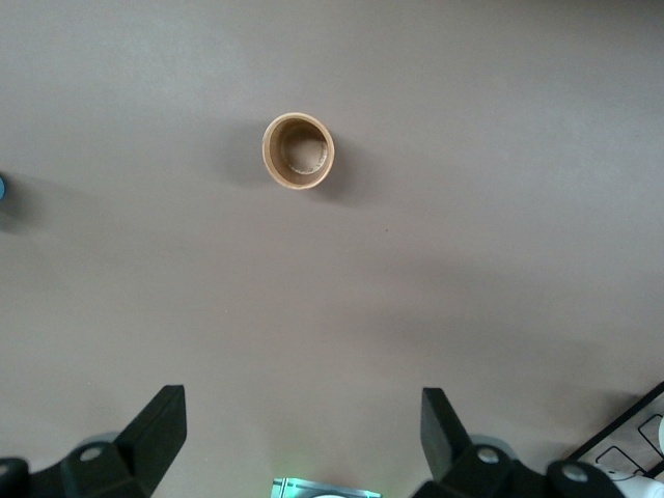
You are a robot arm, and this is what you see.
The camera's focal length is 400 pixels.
You point straight at the tan-brown wooden cup after moving 1 inch left and 6 inches up.
Relative to the camera, the tan-brown wooden cup sits at a depth of 22 inches.
